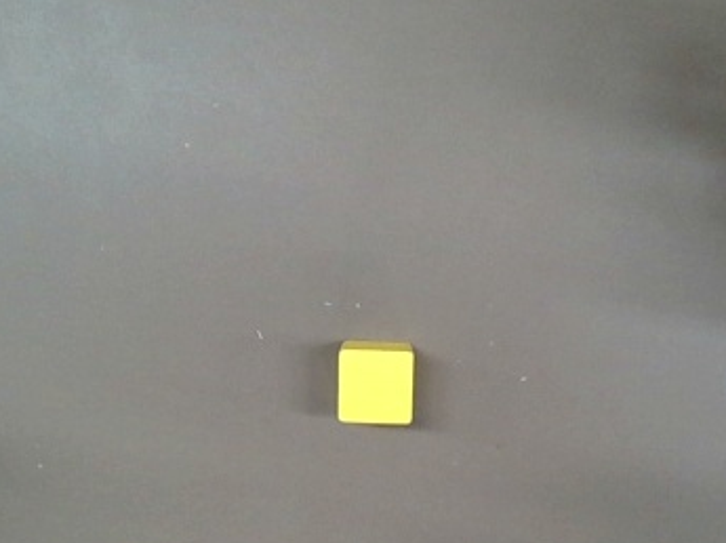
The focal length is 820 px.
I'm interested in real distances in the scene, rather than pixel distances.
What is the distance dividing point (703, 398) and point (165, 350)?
39.2 cm

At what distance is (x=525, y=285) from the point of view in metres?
0.58

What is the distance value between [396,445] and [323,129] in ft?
0.76

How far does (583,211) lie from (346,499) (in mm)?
270

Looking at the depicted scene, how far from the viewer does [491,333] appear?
58.3 cm

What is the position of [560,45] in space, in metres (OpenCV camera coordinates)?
(0.136, -0.155, 0.573)

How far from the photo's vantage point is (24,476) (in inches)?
23.55

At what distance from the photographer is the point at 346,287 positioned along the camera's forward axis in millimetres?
585

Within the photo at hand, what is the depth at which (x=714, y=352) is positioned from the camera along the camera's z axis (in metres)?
0.58

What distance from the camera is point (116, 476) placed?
1.955 feet

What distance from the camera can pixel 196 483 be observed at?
0.59 m

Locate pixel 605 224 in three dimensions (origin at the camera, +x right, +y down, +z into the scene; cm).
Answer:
(17.1, -3.3, 57.8)

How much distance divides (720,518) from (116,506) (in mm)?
448

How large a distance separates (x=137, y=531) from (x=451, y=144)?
366 mm

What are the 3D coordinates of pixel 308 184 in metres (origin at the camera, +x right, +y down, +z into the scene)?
(-0.038, -0.061, 0.583)

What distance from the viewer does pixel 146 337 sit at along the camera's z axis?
0.59 metres

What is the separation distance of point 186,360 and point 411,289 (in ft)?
0.56

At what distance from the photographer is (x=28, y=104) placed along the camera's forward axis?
586 millimetres
